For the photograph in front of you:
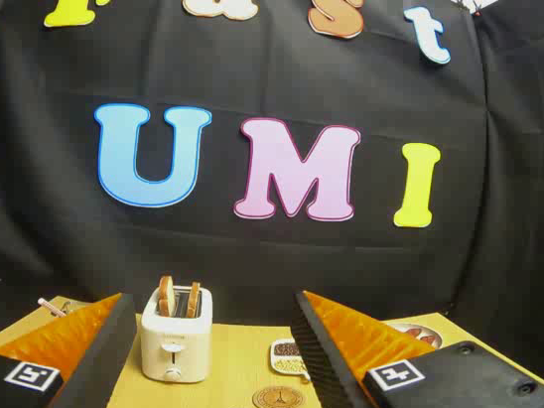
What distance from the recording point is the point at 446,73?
1.027 meters

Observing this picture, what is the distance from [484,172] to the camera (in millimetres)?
1101

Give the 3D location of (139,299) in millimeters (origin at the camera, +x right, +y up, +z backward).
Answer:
(-350, -312, -809)

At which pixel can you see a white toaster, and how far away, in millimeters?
(175, 344), 465 millimeters

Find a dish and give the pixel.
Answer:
[421, 335]

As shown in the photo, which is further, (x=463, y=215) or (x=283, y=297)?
(x=463, y=215)

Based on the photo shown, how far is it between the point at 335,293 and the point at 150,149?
2.341 feet

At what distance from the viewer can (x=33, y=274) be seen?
0.728 meters

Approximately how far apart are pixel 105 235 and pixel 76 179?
0.191m

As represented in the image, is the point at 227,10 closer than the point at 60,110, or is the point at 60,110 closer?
the point at 60,110

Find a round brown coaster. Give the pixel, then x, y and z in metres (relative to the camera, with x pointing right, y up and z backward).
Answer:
[278, 399], at (0.027, -0.387, -0.462)

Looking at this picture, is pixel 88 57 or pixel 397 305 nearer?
pixel 88 57

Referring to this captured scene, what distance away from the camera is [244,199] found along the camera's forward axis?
33.59 inches

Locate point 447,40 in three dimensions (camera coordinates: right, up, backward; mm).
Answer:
(758, 720, -1033)

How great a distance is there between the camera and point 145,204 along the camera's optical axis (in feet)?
2.610

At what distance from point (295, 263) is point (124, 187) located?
521 millimetres

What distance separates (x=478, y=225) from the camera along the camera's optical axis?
43.88 inches

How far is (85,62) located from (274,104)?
56.7cm

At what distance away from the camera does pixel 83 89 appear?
73.3 centimetres

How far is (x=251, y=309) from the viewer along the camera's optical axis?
88.6cm
